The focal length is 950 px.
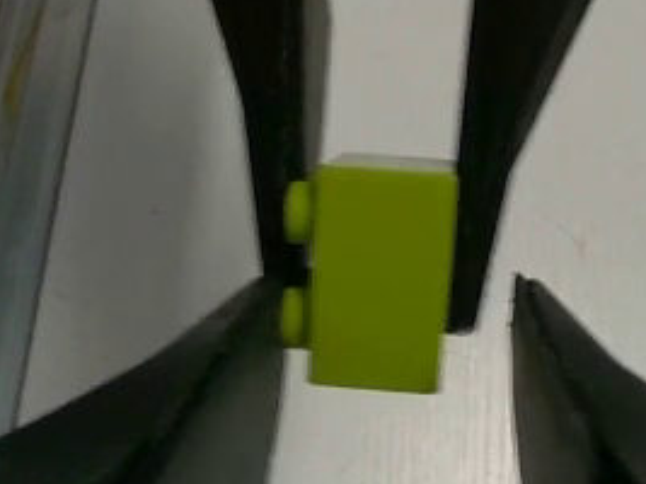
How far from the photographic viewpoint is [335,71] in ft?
1.357

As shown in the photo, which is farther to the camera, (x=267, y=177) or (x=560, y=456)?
(x=267, y=177)

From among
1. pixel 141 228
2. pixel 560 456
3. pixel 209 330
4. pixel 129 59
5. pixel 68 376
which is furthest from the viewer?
pixel 129 59

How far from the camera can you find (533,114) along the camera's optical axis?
141mm

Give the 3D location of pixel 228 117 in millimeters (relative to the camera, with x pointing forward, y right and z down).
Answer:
(404, -39, -53)

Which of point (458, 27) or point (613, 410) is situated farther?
point (458, 27)

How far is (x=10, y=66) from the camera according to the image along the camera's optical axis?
41.0 cm

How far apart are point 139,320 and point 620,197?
0.203m

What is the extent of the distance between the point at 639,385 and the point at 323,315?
0.174 feet

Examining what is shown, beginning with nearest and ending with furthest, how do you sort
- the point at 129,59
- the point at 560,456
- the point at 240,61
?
the point at 560,456 < the point at 240,61 < the point at 129,59

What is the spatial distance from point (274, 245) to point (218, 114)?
0.258 meters

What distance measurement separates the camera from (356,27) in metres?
0.423

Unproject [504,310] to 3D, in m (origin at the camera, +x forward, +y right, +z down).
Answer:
(0.373, 0.072, 0.027)

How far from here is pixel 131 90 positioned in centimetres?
40.7

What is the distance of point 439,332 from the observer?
13.7cm

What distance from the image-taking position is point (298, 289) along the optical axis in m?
0.144

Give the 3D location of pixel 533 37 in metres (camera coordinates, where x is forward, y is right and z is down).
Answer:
(0.132, 0.030, -0.029)

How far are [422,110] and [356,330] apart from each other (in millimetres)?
281

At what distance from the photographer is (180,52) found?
41.5 cm

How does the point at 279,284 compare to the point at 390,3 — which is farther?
the point at 390,3

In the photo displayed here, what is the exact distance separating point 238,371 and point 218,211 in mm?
275

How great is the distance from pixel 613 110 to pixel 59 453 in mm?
369

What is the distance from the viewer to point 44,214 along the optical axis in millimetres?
384
